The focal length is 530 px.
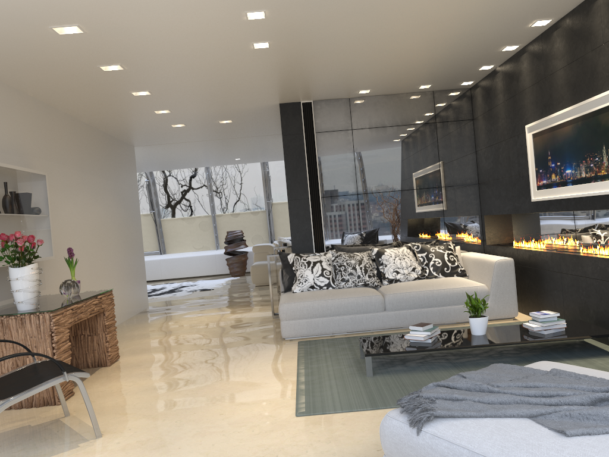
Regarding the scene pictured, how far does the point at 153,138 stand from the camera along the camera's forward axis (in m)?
8.83

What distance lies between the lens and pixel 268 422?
3.42 meters

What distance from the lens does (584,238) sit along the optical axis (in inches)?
211

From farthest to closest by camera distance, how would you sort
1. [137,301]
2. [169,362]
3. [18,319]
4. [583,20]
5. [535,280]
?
1. [137,301]
2. [535,280]
3. [169,362]
4. [583,20]
5. [18,319]

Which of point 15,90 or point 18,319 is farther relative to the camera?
point 15,90

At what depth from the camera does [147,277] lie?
14.6 metres

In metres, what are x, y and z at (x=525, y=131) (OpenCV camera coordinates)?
(2.36, -1.04, 5.64)

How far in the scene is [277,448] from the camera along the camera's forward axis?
300cm

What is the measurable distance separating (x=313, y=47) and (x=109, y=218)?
4449 millimetres

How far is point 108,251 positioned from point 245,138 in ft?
10.8

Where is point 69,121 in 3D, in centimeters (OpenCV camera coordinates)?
(-299, -137, 671)

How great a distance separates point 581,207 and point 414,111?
9.85 feet

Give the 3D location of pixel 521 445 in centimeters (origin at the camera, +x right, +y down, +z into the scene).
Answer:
(74, 74, 180)

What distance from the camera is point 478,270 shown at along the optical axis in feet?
20.4

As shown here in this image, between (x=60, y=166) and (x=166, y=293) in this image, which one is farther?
(x=166, y=293)

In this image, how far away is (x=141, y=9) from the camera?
380 centimetres

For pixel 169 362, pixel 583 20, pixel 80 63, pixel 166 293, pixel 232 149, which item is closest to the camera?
pixel 583 20

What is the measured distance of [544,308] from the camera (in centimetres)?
556

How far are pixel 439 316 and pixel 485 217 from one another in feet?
6.44

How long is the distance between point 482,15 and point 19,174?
4462 mm

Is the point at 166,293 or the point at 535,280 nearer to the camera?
the point at 535,280

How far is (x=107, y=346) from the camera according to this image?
530cm

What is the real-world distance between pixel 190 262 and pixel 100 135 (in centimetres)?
725
